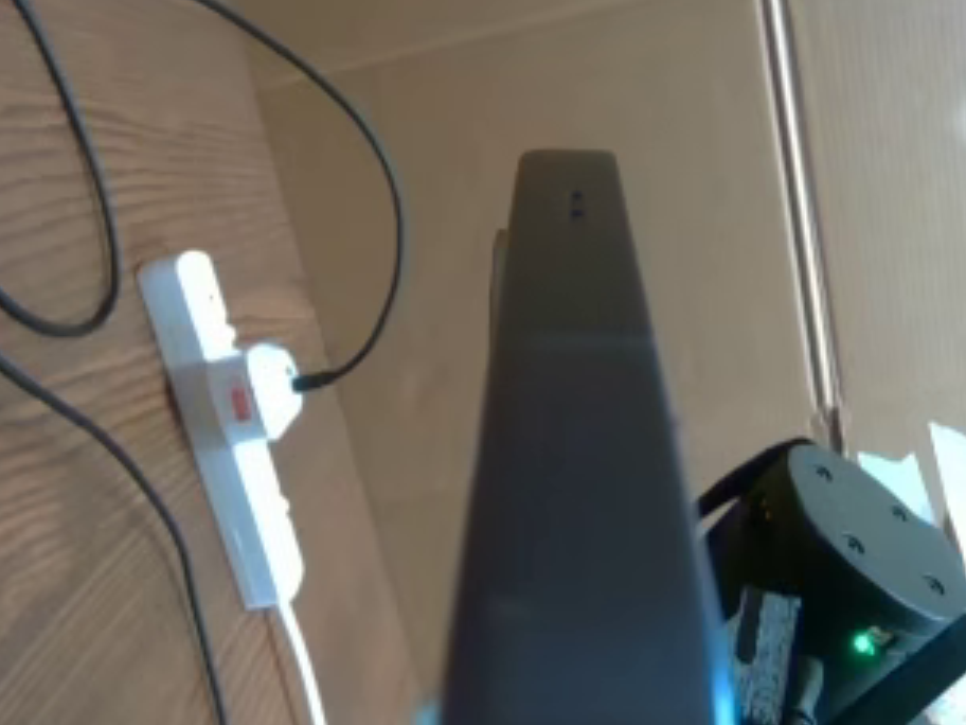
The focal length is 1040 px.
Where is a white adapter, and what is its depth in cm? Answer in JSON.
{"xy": [233, 383], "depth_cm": 55.9}
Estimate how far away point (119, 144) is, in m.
0.564
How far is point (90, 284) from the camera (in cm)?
49.7
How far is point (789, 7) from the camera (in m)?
0.848
